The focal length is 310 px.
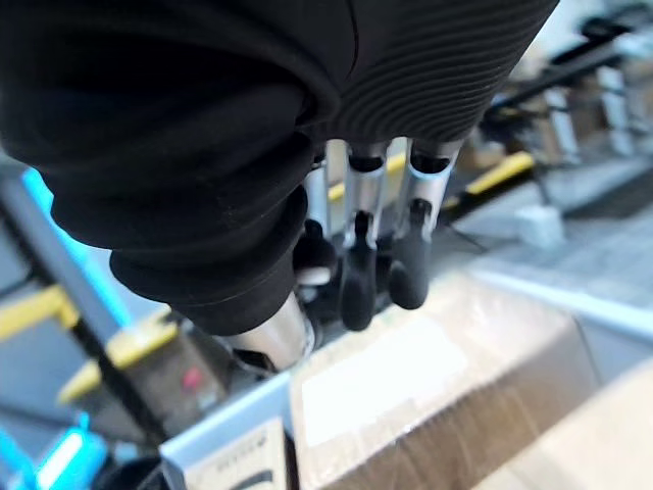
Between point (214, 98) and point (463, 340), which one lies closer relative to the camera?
point (214, 98)

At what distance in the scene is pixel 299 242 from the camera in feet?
0.384

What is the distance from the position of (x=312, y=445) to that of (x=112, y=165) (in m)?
0.214

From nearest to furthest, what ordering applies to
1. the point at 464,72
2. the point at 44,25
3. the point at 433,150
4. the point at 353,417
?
1. the point at 44,25
2. the point at 464,72
3. the point at 433,150
4. the point at 353,417

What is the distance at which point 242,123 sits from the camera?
0.163ft

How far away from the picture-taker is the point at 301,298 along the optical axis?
11.9 centimetres

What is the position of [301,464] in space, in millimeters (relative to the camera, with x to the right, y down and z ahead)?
(-12, 134, 201)

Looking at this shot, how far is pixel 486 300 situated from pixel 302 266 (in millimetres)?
207

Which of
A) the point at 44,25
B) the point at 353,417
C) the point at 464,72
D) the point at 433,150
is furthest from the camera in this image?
the point at 353,417

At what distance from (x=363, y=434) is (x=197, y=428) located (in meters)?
0.231

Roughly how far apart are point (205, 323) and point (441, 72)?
8.4 centimetres

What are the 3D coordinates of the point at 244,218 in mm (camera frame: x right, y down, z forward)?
(-14, -7, 57)

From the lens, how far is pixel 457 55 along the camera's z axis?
0.061 metres

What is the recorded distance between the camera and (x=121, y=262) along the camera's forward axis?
6.4 centimetres

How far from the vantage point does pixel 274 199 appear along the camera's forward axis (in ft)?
0.197

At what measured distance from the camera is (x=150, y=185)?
50mm

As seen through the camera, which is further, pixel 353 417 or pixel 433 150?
pixel 353 417

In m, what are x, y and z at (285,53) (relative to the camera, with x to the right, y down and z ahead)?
(-0.005, -0.032, 0.048)

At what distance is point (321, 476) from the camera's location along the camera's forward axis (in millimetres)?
190

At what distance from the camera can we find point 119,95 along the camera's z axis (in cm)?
4.2

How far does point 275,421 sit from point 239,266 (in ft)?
0.775

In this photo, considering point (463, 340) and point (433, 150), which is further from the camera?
point (463, 340)

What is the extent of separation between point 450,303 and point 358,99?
9.69 inches
